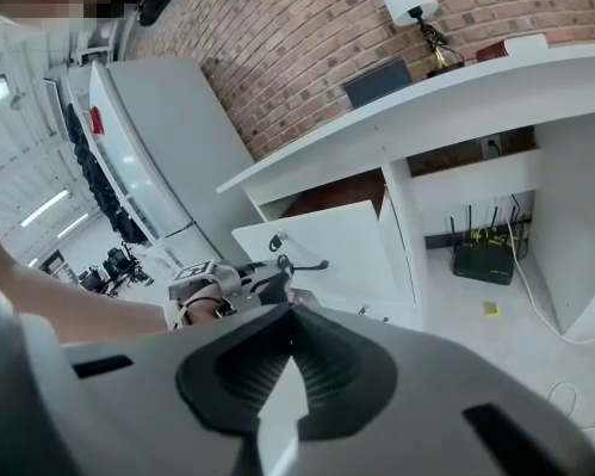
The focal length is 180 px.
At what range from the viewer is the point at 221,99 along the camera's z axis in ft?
2.684

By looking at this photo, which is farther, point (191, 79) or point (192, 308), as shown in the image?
point (191, 79)

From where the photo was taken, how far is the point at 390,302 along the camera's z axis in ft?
1.502

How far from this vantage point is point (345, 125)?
17.8cm

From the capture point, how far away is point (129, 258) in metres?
4.083

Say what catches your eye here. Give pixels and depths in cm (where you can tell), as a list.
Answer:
- router [481, 254]
- drawer [330, 249]
- laptop [375, 82]: 39.8 cm

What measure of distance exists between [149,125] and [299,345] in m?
0.871

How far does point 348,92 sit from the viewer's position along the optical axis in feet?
1.473

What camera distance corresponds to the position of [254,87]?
0.706 meters

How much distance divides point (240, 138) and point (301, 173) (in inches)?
29.95

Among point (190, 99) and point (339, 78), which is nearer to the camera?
point (339, 78)

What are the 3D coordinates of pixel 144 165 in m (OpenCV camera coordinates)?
(-0.574, -0.259, 0.517)

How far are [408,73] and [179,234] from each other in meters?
1.020

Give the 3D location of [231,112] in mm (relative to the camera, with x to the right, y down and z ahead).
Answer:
(-378, -715, 856)

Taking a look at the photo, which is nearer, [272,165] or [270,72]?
[272,165]

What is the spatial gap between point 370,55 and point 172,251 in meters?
1.392

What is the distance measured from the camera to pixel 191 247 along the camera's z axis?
73.6 cm

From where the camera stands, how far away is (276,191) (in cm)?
37.8
